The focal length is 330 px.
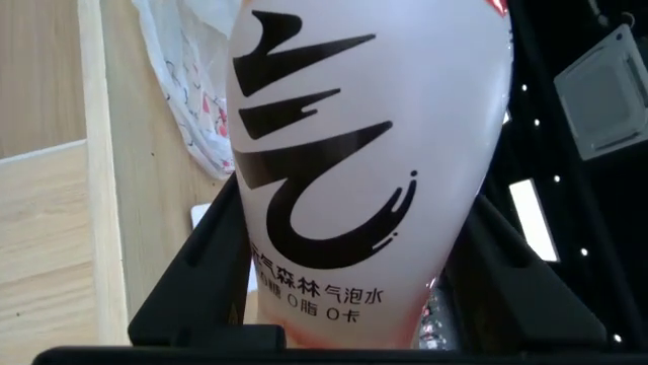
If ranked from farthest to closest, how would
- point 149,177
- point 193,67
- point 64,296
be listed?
point 193,67 → point 149,177 → point 64,296

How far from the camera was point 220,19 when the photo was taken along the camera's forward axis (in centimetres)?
50.5

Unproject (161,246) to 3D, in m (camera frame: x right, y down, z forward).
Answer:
(-0.137, 0.055, 0.282)

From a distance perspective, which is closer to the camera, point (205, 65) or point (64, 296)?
point (64, 296)

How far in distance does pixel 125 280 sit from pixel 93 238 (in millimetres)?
35

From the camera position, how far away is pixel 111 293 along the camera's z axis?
0.22 meters

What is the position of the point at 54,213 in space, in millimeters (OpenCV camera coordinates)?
(-192, 23, 238)

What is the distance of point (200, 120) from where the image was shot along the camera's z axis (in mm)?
434

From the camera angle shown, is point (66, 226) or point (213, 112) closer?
point (66, 226)

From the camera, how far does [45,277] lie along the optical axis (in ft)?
0.75

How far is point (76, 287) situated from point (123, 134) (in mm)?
120

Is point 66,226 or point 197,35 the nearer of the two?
point 66,226

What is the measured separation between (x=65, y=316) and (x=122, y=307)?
0.04 m

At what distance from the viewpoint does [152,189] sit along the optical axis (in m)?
0.29

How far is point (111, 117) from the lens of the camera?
0.871 ft

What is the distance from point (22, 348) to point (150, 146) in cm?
17.0

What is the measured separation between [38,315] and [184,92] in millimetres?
265

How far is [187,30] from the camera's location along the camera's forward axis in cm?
46.4

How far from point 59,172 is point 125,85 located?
9.4cm

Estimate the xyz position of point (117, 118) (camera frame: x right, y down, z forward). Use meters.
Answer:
(-0.168, -0.052, 0.273)

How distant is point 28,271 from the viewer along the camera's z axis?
23.1 centimetres

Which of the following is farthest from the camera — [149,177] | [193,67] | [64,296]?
[193,67]

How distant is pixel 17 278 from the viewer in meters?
0.23
